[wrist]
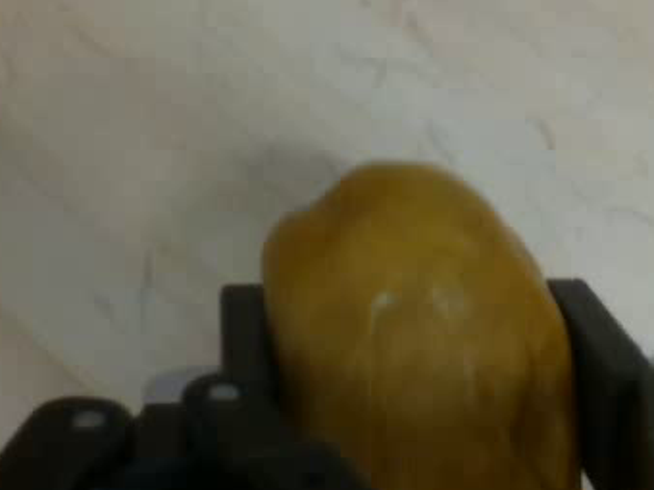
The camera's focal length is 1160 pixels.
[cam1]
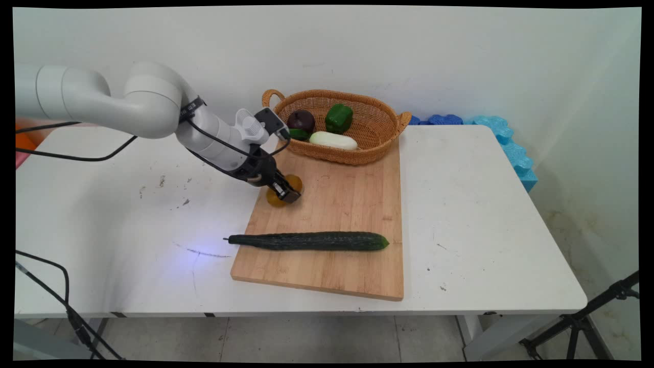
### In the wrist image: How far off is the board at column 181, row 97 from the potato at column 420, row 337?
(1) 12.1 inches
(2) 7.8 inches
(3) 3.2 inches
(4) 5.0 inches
(3) 3.2 inches

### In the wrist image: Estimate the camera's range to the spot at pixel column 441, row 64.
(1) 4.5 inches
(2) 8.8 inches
(2) 8.8 inches

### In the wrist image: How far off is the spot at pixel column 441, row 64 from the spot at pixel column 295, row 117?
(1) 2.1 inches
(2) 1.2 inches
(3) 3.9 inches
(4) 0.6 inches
(2) 1.2 inches

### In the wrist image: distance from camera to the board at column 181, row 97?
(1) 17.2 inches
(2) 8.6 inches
(2) 8.6 inches

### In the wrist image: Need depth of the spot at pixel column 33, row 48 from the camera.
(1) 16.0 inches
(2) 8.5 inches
(2) 8.5 inches

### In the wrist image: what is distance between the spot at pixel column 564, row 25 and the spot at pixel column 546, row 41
0.2 inches.

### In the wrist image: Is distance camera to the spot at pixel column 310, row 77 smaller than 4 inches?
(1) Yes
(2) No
(2) No

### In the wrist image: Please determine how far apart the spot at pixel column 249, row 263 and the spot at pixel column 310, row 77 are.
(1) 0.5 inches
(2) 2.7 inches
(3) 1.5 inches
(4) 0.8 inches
(3) 1.5 inches

